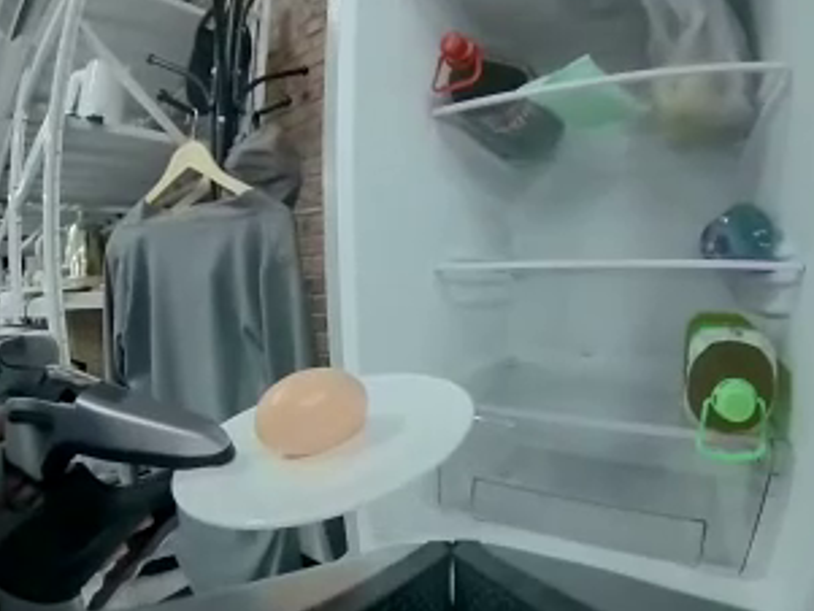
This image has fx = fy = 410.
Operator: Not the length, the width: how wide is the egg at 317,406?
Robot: It measures about 3.8 cm.
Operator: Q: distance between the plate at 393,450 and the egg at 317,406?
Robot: Looks like 4.0 cm.
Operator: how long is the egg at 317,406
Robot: Best guess, 5.5 cm.
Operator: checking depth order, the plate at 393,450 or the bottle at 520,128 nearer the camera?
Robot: That would be the plate.
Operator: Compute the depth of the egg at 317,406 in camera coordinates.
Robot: 18.1 cm or so.
